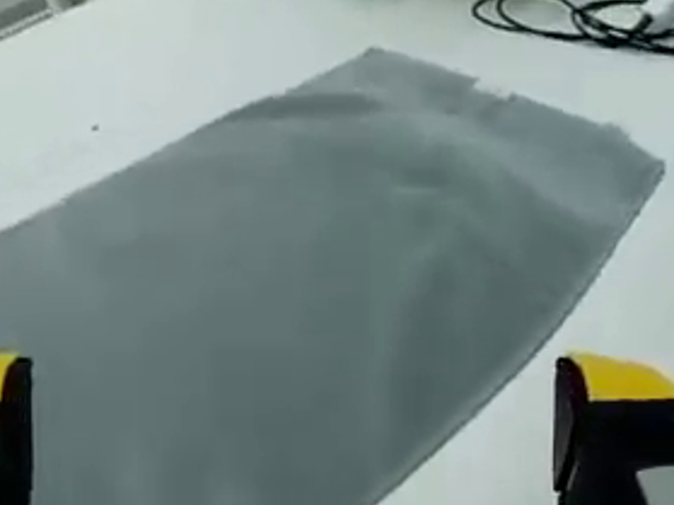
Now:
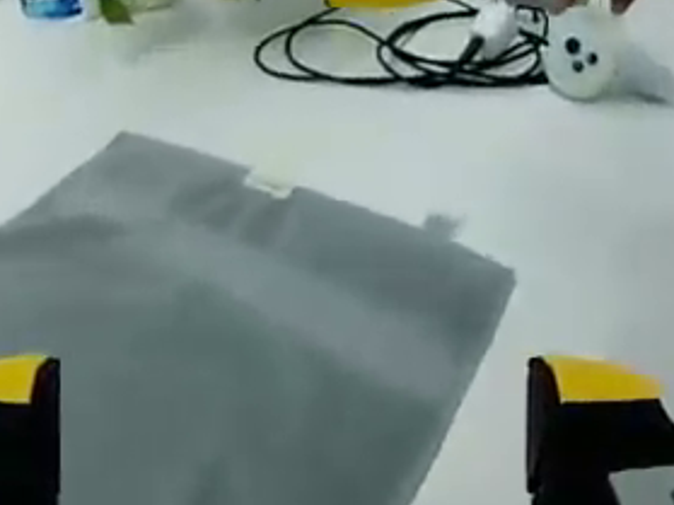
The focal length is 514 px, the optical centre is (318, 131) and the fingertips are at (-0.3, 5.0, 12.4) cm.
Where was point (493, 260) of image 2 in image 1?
[651, 155]
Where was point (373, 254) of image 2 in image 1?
[566, 141]
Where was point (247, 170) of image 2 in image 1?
[475, 80]
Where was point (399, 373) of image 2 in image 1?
[574, 216]
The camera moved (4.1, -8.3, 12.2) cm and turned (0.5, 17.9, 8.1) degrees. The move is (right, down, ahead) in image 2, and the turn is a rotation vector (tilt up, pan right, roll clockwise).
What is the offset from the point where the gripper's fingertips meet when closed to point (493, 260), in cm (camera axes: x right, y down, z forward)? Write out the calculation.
Match in image 1: (651, 155)
Lens distortion: too large to triangulate
Depth by eye ≈ 29.2 cm
Right of the camera ≈ 10.6 cm
Down from the camera ≈ 7.9 cm
From the fingertips = (right, down, depth) - fingertips = (10.6, 7.9, 29.2) - (-0.3, 5.0, 12.4) = (10.9, 2.9, 16.8) cm
Between the fingers? no
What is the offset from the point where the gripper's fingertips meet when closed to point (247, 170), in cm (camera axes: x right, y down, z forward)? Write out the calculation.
Match in image 1: (475, 80)
Lens distortion: small
Corrected for the turn = (475, 80) rotated by (-0.5, -17.9, -8.1) degrees = (302, 77)
Parallax in y = 77 - 170 = -93 px
Pixels from centre = 77 - 131 = -54 px
Depth = (focal length · move down - pixels from centre · move ahead) / parallax = (514 · (-8.3) - (-54) · 12.2) / (-93) = (-4266.2 - (-658.8)) / (-93) = -3607.4 / (-93) = 38.8 cm
Right of the camera = (x - centre x) · depth / focal length = (247 - 318) · 38.8 / 514 = -5.4 cm
Down from the camera = (y - centre y) · depth / focal length = (170 - 131) · 38.8 / 514 = 2.9 cm
From the fingertips = (right, down, depth) - fingertips = (-5.4, 2.9, 38.8) - (-0.3, 5.0, 12.4) = (-5.1, -2.1, 26.4) cm
Between the fingers? no
